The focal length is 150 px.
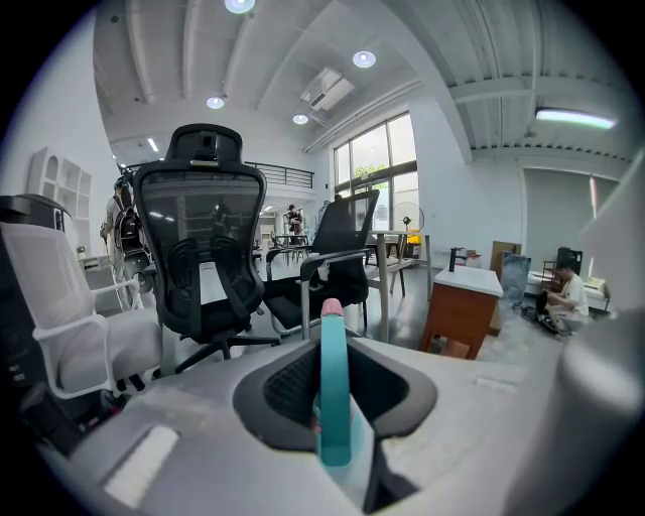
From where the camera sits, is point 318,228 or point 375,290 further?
point 375,290

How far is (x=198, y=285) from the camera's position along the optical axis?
1.484 ft

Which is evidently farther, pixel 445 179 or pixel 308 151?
pixel 308 151

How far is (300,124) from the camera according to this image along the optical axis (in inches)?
186.88

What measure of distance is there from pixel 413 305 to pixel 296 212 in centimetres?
383.4

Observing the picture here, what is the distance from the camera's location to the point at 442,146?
92.36 inches

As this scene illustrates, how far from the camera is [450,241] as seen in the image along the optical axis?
8.859 ft

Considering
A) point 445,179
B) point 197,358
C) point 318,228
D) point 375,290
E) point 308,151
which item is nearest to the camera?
point 197,358

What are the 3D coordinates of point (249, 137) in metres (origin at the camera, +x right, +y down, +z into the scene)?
(-2.637, -4.309, 4.117)

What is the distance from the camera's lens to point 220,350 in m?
0.68

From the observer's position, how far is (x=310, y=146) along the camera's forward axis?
501.9 centimetres

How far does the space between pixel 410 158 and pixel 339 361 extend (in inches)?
180.22

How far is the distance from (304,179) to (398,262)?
560.0cm

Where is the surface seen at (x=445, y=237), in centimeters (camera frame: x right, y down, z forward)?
(260.8, -51.2, 276.8)

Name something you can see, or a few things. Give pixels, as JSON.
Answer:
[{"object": "bottle", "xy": [334, 403]}]

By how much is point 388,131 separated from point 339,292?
16.155 ft

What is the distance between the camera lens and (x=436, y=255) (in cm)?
296.7

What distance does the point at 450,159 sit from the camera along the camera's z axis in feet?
7.59
